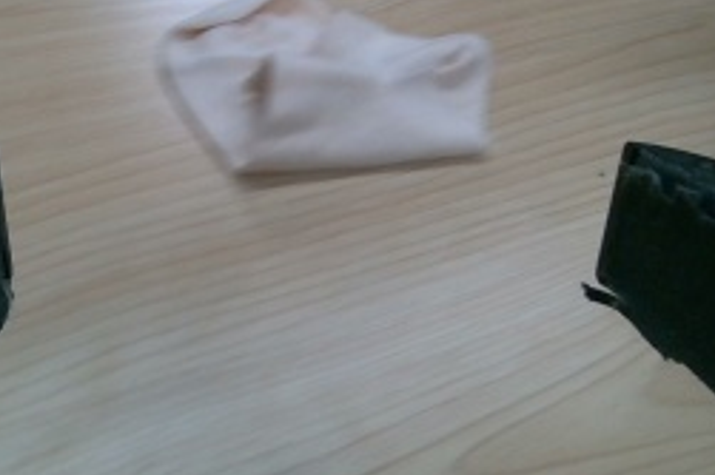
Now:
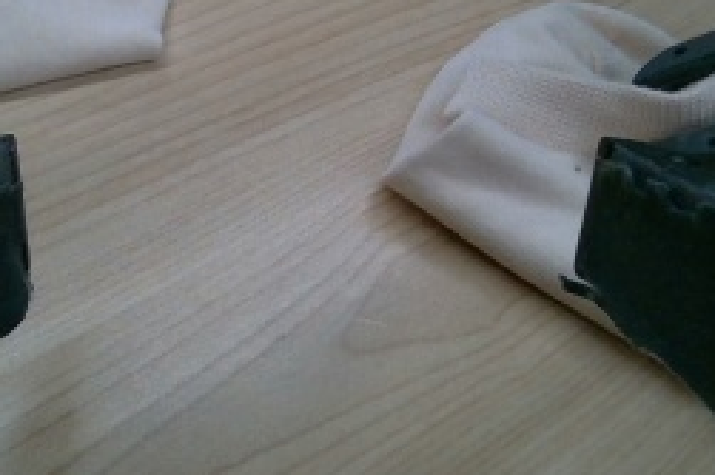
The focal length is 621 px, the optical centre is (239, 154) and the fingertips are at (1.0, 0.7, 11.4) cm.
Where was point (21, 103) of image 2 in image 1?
[385, 176]
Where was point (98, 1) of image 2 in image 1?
[437, 107]
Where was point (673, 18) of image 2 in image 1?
out of view
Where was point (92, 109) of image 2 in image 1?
[434, 188]
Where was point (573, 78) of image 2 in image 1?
out of view
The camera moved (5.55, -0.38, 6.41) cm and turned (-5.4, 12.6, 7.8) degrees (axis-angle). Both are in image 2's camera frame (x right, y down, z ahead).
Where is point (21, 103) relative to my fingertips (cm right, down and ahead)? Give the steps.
Match in image 1: (385, 176)
Lens distortion: small
Corrected for the turn = (385, 176) rotated by (5.4, -12.6, -7.8) degrees = (244, 107)
Shift in x = 244 - 21 = 223 px
Pixels from centre = 244 - 239 = 5 px
Depth = (focal length * move right - pixels from centre * move ahead) / shift = (621 * 5.55 - 5 * 6.41) / 223 = (3446.55 - 32.05) / 223 = 3414.5 / 223 = 15.3 cm
Right of the camera = (x - centre x) * depth / focal length = (21 - 239) * 15.3 / 621 = -5.4 cm
Down from the camera = (y - centre y) * depth / focal length = (103 - 154) * 15.3 / 621 = -1.3 cm
Offset = (right, down, depth) - fingertips = (-5.4, -1.3, 15.3) - (1.0, 0.7, 11.4) = (-6.4, -2.0, 3.9) cm
Is that point where the fingertips would close? no
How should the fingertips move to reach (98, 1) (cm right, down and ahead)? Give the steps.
Match in image 1: (437, 107)
Lens distortion: small
Corrected for the turn = (437, 107) rotated by (5.4, -12.6, -7.8) degrees = (284, 34)
Shift in x = 284 - 98 = 186 px
Pixels from centre = 284 - 239 = 45 px
Depth = (focal length * move right - pixels from centre * move ahead) / shift = (621 * 5.55 - 45 * 6.41) / 186 = (3446.55 - 288.45) / 186 = 3158.1 / 186 = 17.0 cm
Right of the camera = (x - centre x) * depth / focal length = (98 - 239) * 17.0 / 621 = -3.9 cm
Down from the camera = (y - centre y) * depth / focal length = (1 - 154) * 17.0 / 621 = -4.2 cm
Offset = (right, down, depth) - fingertips = (-3.9, -4.2, 17.0) - (1.0, 0.7, 11.4) = (-4.9, -4.9, 5.6) cm
Is that point where the fingertips would close? no
